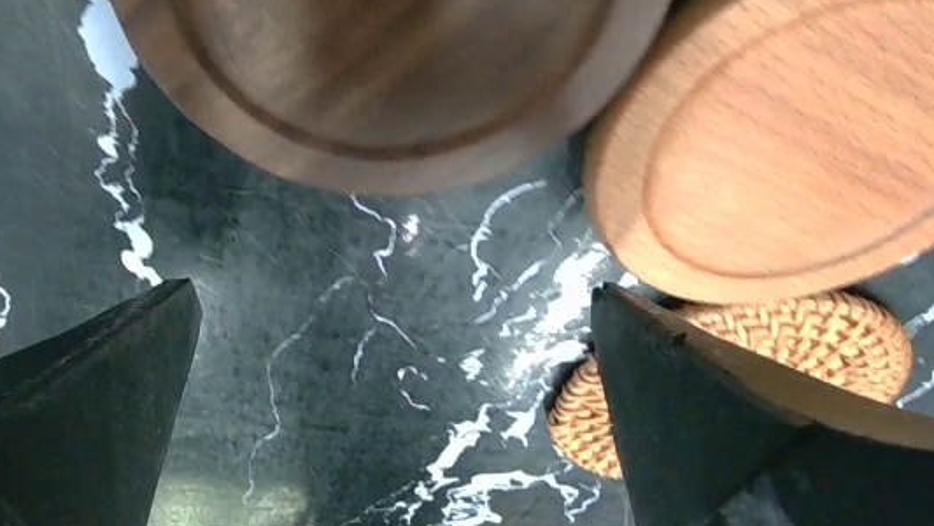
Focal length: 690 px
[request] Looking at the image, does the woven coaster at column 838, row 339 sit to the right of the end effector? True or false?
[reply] true
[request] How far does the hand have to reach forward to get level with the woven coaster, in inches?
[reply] 0.3
